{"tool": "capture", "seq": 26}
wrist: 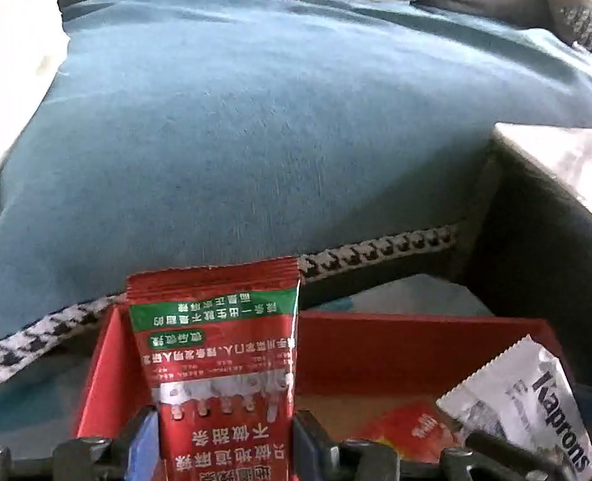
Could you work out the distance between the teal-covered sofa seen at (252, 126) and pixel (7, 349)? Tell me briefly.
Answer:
That's roughly 7.9 inches.
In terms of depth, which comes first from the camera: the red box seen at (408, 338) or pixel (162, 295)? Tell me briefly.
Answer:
That's pixel (162, 295).
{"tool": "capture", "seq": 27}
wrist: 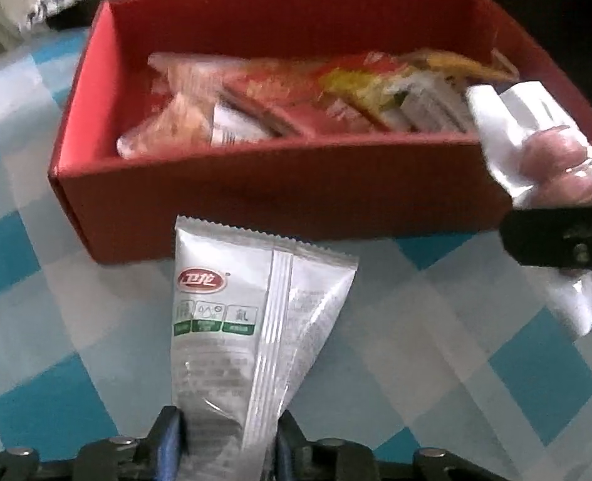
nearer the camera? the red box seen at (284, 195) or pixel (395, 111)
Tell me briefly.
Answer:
The red box seen at (284, 195) is closer.
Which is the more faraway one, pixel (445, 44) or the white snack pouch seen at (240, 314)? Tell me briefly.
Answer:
Probably pixel (445, 44).
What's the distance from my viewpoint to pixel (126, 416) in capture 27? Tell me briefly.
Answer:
Approximately 8.0 inches.
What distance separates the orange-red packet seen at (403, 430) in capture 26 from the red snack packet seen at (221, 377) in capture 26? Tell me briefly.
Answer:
Somewhere around 7.0 inches.
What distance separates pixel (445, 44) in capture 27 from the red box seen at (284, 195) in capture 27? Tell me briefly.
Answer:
roughly 9.3 inches
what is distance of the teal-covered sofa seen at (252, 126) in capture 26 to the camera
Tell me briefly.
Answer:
I'd say 11.6 inches.
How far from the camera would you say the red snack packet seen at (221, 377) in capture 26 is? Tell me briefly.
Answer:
About 5.7 inches from the camera.
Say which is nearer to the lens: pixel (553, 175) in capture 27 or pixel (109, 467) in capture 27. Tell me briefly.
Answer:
Pixel (109, 467) in capture 27.
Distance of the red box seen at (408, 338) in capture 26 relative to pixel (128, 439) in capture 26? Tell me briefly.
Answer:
Looks like 8.5 inches.
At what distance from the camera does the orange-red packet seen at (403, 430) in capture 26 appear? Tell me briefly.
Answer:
Around 10.9 inches.
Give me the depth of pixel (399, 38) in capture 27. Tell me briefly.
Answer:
13.8 inches from the camera.
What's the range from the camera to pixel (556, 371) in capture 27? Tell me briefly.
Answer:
The camera is 9.2 inches from pixel (556, 371) in capture 27.
